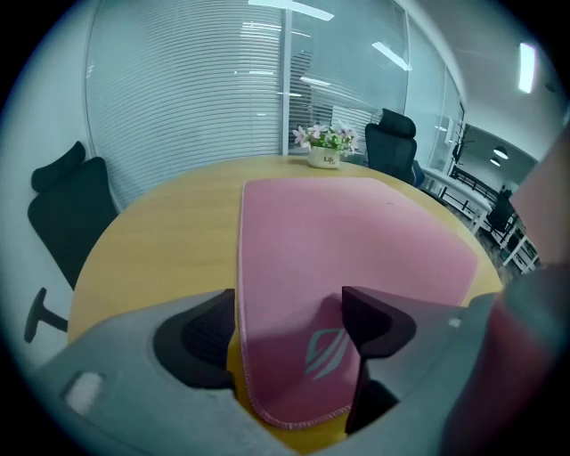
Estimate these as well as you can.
Say the depth of the spot at pixel x=198, y=143. In mm, please. A rough figure will do.
Depth: 533 millimeters.

Checking: how far is the spot at pixel x=182, y=121 from the spot at pixel x=216, y=210 (mm)? A rough figure will do.
About 617 millimeters apart.

Tell me the distance from the camera to the mat at x=347, y=240. In mm, please. A rough figure will do.
Close to 171 millimeters.

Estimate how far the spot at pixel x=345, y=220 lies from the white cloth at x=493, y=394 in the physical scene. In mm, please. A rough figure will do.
I can't find the white cloth in this picture.

